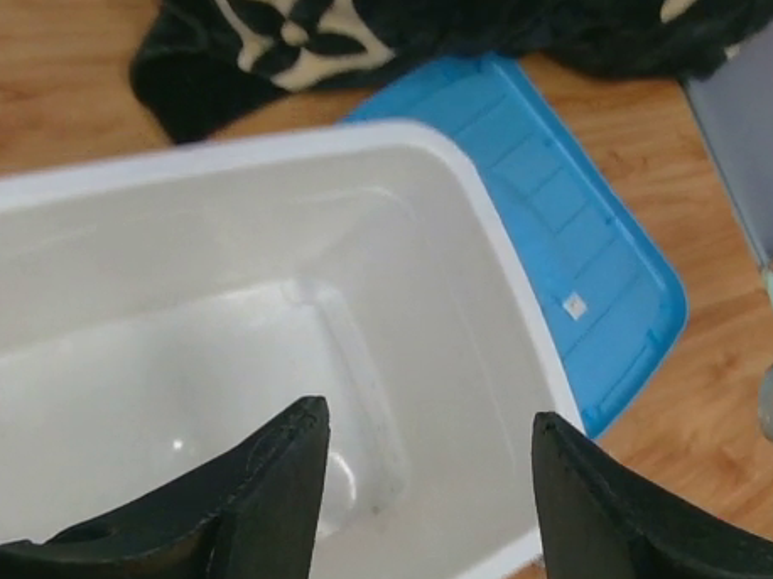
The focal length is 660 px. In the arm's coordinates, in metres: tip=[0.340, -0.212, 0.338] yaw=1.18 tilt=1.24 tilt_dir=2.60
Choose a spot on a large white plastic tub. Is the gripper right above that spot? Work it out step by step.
Large white plastic tub: at (95, 323)
Where the gripper would land: (223, 507)
Error right in the picture ≈ -0.094 m
Error up in the picture ≈ 0.108 m
Picture right, in the arm's axes = (cos(yaw), sin(yaw)) = (cos(1.18), sin(1.18)) = (0.381, 0.925)
Picture up, in the arm's axes = (-sin(yaw), cos(yaw)) = (-0.925, 0.381)
Move = error right × picture right + error up × picture up = -0.094 × (0.381, 0.925) + 0.108 × (-0.925, 0.381) = (-0.136, -0.046) m
Goal = tip + move = (0.340, -0.212) + (-0.136, -0.046) = (0.204, -0.258) m
Distance to move = √((-0.136)² + (-0.046)²) = 0.144 m
Lined up (within 0.02 m)? 0.144 ≥ 0.02, so no
